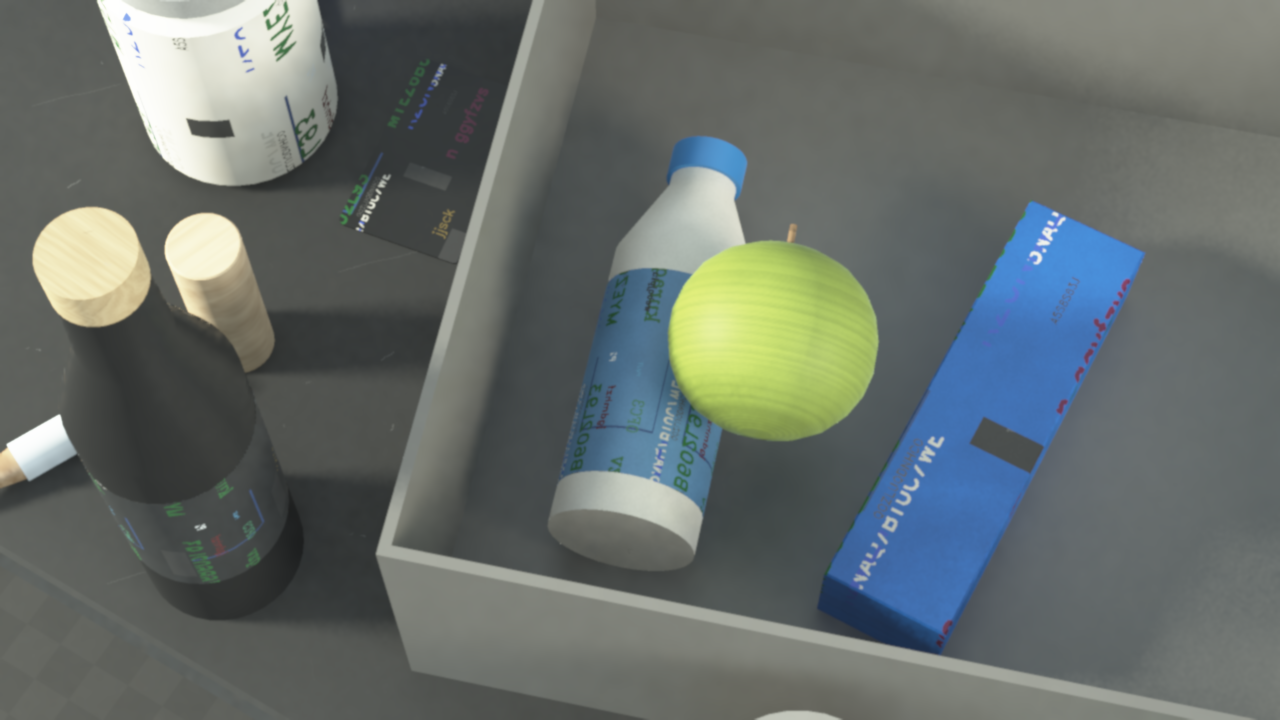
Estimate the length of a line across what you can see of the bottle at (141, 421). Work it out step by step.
True size ≈ 5.8 cm
Edges: (78, 453), (243, 371)
Apparent size = √((243 - 78)² + (453 - 371)²) = 184 px
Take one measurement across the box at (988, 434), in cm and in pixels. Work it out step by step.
True size ≈ 4.9 cm
Edges: (921, 399), (1040, 461)
Apparent size = √((1040 - 921)² + (461 - 399)²) = 134 px
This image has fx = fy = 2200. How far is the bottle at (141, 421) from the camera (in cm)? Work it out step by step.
Depth = focal length · true size / apparent size = 2200 · 5.8 / 184 = 69.3 cm
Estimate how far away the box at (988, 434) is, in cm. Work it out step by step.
Depth = focal length · true size / apparent size = 2200 · 4.9 / 134 = 80.4 cm
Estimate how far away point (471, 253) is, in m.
0.754
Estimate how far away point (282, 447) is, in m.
0.853
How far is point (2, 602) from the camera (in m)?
1.517
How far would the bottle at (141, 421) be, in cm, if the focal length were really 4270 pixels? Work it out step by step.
Depth = focal length · true size / apparent size = 4270 · 5.8 / 184 = 134.6 cm
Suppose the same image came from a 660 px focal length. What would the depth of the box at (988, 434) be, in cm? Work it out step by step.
Depth = focal length · true size / apparent size = 660 · 4.9 / 134 = 24.1 cm
